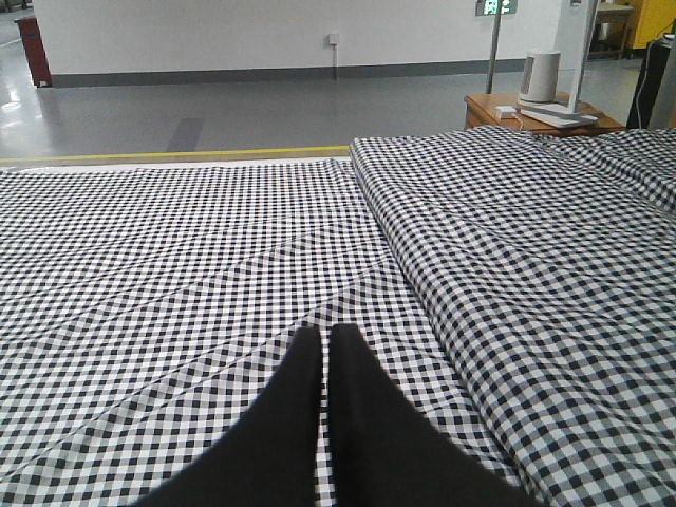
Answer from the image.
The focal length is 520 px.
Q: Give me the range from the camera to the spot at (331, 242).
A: approximately 1.072 meters
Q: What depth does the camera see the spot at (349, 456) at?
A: approximately 0.074 meters
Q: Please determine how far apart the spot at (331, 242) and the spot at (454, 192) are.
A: approximately 0.282 meters
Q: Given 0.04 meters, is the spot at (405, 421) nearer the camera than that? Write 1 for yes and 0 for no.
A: 0
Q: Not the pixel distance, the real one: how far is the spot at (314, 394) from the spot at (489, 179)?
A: approximately 1.120 meters
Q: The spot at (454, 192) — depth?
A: approximately 1.102 meters
